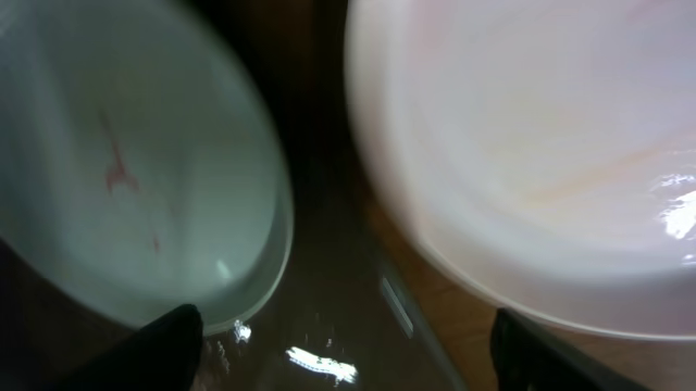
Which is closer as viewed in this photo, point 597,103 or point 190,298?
point 597,103

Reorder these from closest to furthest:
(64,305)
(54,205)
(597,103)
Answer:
(597,103)
(54,205)
(64,305)

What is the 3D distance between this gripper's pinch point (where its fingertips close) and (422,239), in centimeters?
7.6

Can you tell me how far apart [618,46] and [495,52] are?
3.9cm

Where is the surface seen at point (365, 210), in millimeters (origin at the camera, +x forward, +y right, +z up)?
(166, 10, -8)

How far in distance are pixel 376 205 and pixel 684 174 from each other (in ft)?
0.373

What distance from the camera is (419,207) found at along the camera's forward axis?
154 mm

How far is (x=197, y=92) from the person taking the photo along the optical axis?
0.163 metres

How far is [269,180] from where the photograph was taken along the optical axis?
0.172 m

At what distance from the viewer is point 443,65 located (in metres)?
0.135

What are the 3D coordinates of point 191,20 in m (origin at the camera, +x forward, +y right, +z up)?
(0.151, -0.066, 0.075)

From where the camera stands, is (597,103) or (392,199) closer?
(597,103)

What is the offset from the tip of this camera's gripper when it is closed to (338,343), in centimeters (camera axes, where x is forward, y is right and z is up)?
(10.3, -0.3, -4.9)

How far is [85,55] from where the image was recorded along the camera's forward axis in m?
0.163

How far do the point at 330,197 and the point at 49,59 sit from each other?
149 millimetres

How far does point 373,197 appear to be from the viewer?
6.38 inches

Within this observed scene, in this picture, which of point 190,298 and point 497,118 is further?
point 190,298

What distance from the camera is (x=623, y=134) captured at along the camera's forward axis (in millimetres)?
126

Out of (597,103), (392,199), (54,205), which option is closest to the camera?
(597,103)

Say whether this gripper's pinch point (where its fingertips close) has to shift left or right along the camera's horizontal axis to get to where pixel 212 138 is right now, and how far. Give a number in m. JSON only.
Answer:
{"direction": "left", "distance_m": 0.063}

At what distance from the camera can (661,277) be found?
5.36 inches

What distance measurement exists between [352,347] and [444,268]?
7.3 cm

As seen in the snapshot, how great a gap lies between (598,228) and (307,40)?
141mm

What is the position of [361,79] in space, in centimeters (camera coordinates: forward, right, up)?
(14.5, 0.7, 4.7)

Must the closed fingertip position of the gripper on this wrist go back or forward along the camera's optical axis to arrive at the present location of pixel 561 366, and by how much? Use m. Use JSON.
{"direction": "back", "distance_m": 0.030}

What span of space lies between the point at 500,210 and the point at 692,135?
0.066 meters

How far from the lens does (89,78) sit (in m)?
0.168
